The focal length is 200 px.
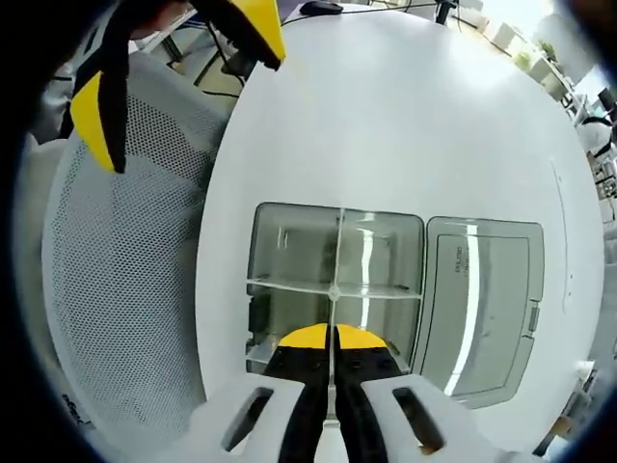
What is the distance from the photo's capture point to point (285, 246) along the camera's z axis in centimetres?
17.5

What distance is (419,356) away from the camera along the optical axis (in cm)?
12.5

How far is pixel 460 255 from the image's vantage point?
0.129 m

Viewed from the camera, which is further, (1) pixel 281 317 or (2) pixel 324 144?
(2) pixel 324 144

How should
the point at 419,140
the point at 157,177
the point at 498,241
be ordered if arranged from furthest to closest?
the point at 419,140 > the point at 157,177 > the point at 498,241

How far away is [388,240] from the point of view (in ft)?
0.569

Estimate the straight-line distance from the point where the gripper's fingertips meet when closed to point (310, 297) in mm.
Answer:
46

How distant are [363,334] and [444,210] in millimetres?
153

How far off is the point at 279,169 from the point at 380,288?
0.143 m

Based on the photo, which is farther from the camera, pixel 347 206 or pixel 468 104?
pixel 468 104

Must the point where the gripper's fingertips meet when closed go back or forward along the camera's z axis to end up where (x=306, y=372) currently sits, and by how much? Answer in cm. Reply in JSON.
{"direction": "back", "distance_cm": 6.5}

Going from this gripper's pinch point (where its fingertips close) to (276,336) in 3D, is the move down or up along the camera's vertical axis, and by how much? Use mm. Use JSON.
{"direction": "down", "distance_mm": 34}

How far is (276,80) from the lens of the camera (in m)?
0.210

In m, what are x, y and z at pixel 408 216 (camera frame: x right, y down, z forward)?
(0.057, -0.013, 0.129)

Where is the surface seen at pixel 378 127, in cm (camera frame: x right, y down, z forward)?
(5.9, -11.7, 19.4)

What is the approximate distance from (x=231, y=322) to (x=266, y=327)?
0.045 meters

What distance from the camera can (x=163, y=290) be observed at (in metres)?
0.164

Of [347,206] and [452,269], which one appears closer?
[452,269]

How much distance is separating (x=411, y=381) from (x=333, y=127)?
8.59 inches

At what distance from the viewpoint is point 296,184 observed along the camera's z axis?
0.185m

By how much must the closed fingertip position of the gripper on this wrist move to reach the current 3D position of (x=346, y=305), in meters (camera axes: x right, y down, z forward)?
(0.008, 0.004, 0.038)

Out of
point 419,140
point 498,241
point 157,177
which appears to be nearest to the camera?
point 498,241

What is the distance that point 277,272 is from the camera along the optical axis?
0.171 m

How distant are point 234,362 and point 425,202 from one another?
247 mm

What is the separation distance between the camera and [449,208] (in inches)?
7.02

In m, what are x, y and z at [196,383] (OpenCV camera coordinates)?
(-0.158, 0.183, 0.163)

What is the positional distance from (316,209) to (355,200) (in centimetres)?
5.8
